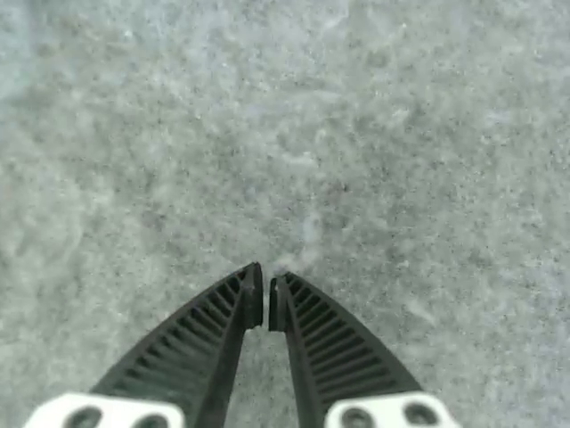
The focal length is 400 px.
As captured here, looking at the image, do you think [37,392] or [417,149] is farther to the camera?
[417,149]

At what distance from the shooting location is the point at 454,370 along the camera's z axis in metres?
0.15

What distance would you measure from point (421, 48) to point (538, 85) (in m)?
0.06

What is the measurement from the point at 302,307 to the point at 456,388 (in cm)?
8.3

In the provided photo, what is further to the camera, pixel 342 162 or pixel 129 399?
pixel 342 162

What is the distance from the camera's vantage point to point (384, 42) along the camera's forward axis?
0.556ft

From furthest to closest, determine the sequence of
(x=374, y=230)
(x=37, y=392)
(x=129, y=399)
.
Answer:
(x=374, y=230) → (x=37, y=392) → (x=129, y=399)

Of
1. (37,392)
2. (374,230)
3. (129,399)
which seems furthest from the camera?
(374,230)

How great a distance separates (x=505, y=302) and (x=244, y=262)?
107mm

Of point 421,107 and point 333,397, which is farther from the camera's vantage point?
point 421,107

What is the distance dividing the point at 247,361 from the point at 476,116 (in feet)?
0.45

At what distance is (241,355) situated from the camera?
0.14 metres

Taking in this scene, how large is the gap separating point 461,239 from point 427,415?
10.3cm

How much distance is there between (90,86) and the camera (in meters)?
0.14

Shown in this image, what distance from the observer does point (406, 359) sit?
15.1 centimetres

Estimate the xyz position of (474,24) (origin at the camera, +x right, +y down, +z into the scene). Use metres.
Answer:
(0.081, -0.086, 0.182)

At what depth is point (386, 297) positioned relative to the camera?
15.3cm

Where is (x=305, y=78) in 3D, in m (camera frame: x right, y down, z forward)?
(0.005, -0.054, 0.160)

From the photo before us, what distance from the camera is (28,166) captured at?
0.436ft

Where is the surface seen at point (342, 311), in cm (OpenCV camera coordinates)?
(1.3, 2.6, 10.8)

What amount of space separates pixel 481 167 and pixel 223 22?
121 millimetres

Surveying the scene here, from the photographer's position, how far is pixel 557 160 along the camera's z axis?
181mm

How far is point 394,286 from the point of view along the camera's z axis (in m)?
0.15
